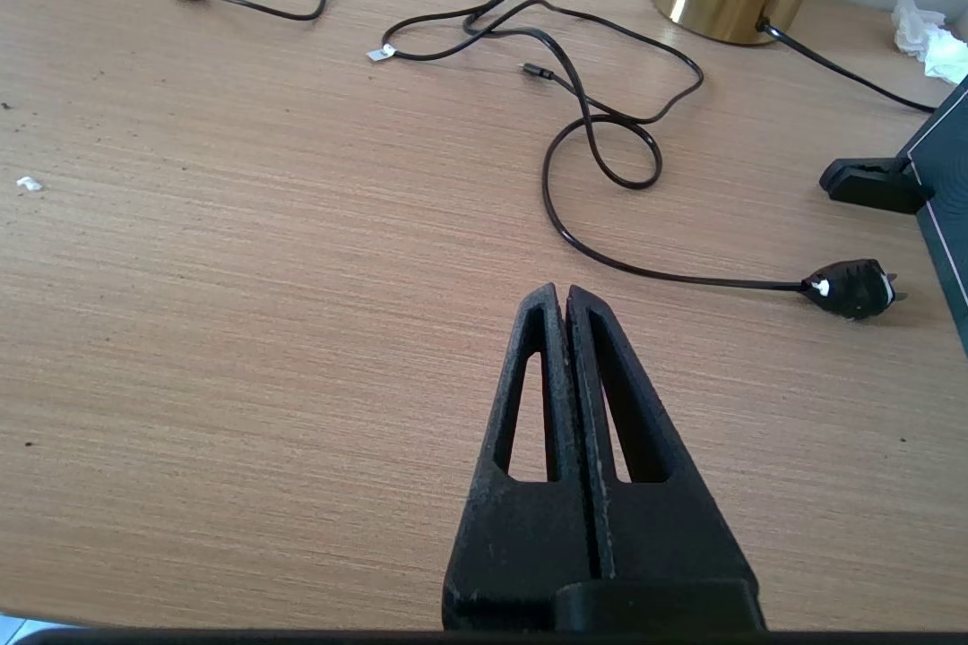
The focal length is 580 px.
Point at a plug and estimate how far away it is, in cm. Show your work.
Location: (848, 285)
Endpoints: (841, 262), (862, 318)
Span in the image = √((862 − 841)² + (318 − 262)²) = 60 px
Physical span ≈ 3.2 cm
Depth = focal length × physical span / span in the image = 580 × 3.2 / 60 = 30.9 cm
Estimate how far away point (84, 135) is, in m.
0.313
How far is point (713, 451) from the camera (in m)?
0.262
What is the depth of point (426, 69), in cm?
38.6
